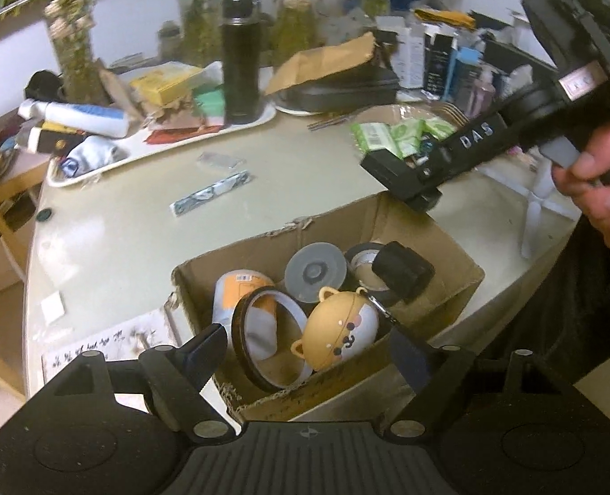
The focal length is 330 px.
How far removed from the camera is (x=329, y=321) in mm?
247

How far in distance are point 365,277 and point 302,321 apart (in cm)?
9.3

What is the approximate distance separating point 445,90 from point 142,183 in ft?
2.237

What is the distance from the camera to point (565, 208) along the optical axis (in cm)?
44.0

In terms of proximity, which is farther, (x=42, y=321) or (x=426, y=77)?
(x=426, y=77)

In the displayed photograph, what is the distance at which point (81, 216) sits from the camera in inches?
15.59

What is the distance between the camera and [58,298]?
30.3 cm

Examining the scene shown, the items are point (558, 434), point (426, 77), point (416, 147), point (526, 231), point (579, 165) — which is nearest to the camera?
point (558, 434)

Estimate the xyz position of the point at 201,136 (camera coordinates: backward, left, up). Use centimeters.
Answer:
(-50.4, 16.8, 18.1)

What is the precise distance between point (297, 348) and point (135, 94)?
0.504 meters

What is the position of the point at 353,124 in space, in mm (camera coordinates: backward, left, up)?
(-530, -80, 208)

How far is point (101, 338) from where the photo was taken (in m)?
0.278

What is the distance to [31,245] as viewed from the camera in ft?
1.161

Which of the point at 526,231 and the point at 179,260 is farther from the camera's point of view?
the point at 526,231

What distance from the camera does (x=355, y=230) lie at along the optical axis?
1.131 ft

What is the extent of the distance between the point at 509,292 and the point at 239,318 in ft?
1.073

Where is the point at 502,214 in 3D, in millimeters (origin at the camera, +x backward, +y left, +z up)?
(-441, -301, 52)

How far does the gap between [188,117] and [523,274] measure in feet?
1.825

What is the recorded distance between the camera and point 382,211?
13.63 inches

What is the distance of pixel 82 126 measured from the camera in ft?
1.521

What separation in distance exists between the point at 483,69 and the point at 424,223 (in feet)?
1.691

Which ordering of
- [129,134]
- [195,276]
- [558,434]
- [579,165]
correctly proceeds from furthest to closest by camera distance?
[129,134] > [195,276] > [579,165] > [558,434]
